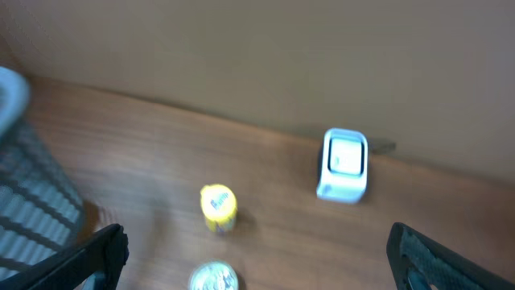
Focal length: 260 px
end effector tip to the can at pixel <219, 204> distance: 33.0 cm
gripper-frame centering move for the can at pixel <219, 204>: 6.2 cm to the left, 19.4 cm down
